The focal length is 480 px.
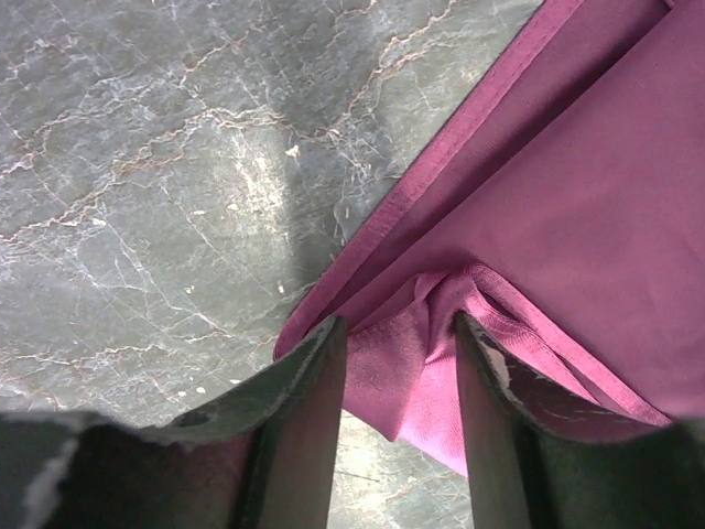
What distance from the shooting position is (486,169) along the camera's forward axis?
5.81 inches

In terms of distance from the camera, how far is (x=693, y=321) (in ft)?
0.587

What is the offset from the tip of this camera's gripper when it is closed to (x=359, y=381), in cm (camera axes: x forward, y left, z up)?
(2.0, 1.2, -2.2)

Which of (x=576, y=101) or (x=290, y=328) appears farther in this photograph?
(x=290, y=328)

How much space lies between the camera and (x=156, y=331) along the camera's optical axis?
17.5cm

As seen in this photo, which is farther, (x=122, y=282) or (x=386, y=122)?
(x=122, y=282)

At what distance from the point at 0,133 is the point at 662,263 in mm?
217

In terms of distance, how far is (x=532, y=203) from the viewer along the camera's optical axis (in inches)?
6.01

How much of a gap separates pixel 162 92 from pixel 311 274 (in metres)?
0.070

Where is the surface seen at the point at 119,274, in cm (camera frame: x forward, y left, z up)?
(16.4, 7.5, -0.3)

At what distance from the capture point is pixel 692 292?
17.2 cm

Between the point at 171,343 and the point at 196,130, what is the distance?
0.256 feet

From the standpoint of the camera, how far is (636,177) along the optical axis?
15.0 centimetres

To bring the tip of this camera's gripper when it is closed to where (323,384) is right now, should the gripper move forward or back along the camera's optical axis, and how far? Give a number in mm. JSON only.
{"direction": "back", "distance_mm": 48}

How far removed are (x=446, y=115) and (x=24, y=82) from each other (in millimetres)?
115

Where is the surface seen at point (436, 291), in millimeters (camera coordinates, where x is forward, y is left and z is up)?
(158, -29, -9)

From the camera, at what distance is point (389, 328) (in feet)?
0.527

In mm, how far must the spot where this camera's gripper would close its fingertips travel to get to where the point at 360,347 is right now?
22

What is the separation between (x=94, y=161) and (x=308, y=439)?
0.108 m

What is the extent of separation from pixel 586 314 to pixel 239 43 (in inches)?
5.93

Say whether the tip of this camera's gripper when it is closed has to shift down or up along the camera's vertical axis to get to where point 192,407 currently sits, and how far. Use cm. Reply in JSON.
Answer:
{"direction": "down", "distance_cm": 3.6}

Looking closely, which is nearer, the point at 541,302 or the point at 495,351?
the point at 495,351

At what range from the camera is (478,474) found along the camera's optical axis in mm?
94

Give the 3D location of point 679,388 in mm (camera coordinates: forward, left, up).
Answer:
(196, -146, -55)

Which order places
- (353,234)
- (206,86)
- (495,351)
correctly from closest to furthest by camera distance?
1. (495,351)
2. (206,86)
3. (353,234)

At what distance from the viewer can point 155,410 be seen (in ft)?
0.633

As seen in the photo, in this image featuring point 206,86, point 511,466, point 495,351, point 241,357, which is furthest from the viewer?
point 241,357
